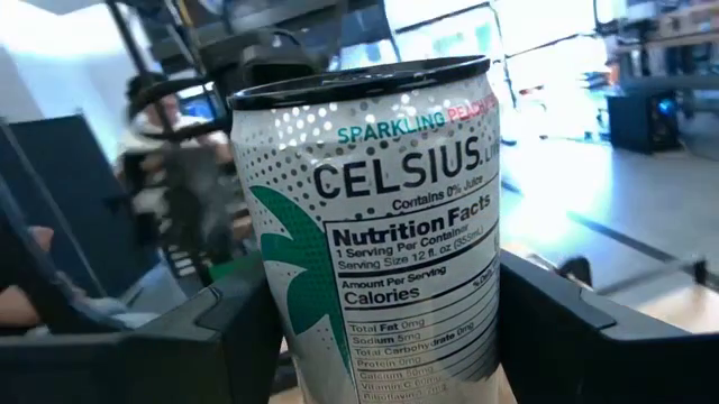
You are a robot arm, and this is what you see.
**I need the actual distance from the point at x=419, y=40 to the point at x=29, y=17, not the on-screen one. (in feet)**
12 ft

**I need the depth offset of the point at x=29, y=17 relative to the point at x=624, y=262, please. (in feet)**
4 ft

**Need to know if the point at x=576, y=118 is further from the camera than the point at x=633, y=23. Return a boolean.**
True

**How far into the scene is the point at x=574, y=53, counting from the camera in feet?**
12 ft

**Looking at this photo, is the point at x=98, y=244 or the point at x=419, y=40 farther from where the picture was taken?**
The point at x=419, y=40

